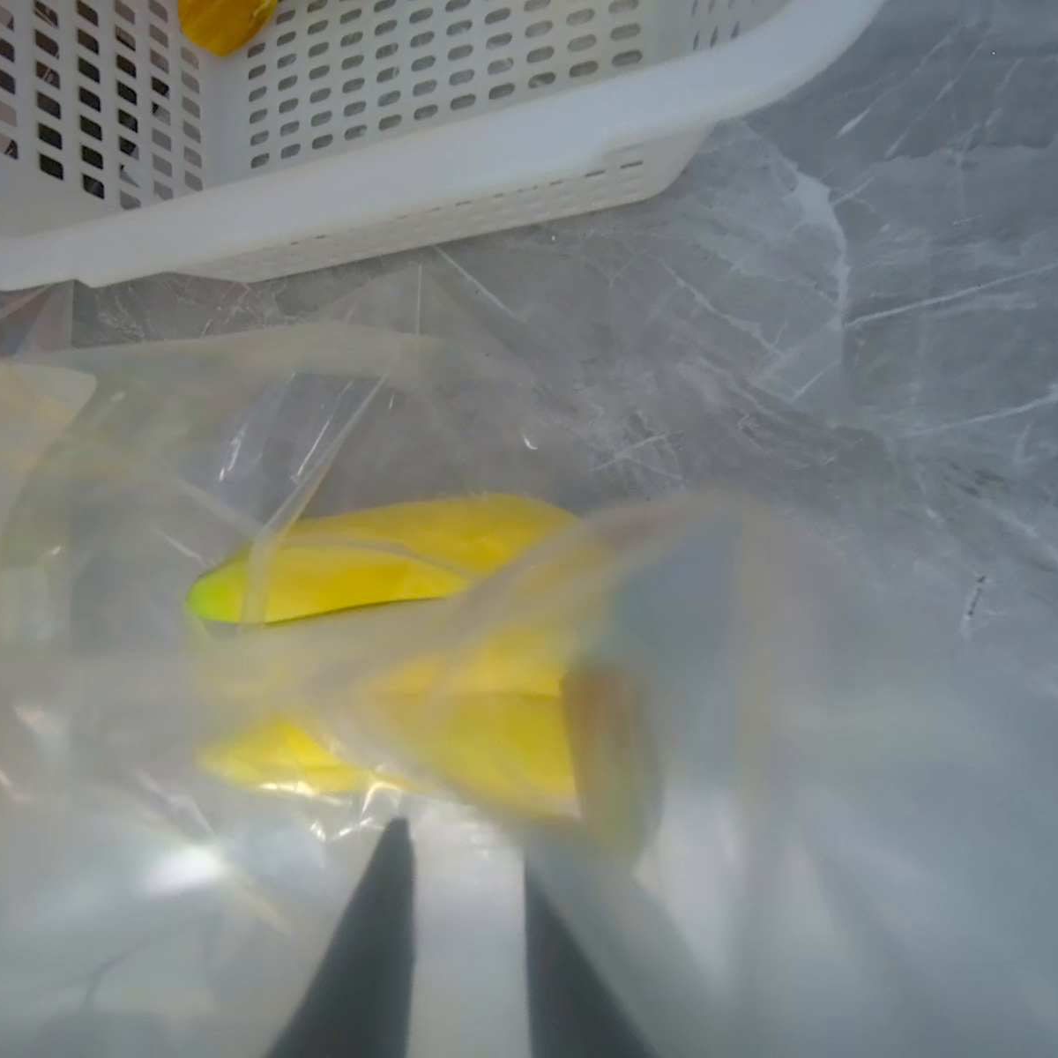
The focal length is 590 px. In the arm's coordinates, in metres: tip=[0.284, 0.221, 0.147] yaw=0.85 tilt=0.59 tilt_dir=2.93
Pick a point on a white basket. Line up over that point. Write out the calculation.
White basket: at (279, 126)
Where the gripper would land: (583, 677)
Offset right in the image: about -0.133 m
Offset up in the image: about 0.220 m
Image right, in the arm's axes = (cos(yaw), sin(yaw)) = (cos(0.85), sin(0.85)) = (0.660, 0.751)
Image up, in the arm's axes = (-sin(yaw), cos(yaw)) = (-0.751, 0.660)
Move = offset right * image right + offset up * image up = -0.133 * (0.660, 0.751) + 0.220 * (-0.751, 0.660) = (-0.253, 0.045) m
Target = tip + move = (0.284, 0.221) + (-0.253, 0.045) = (0.031, 0.266) m
Distance to move = sqrt((-0.253)^2 + 0.045^2) = 0.257 m
Lined up before the move (within 0.02 m)? 0.257 >= 0.02, so no
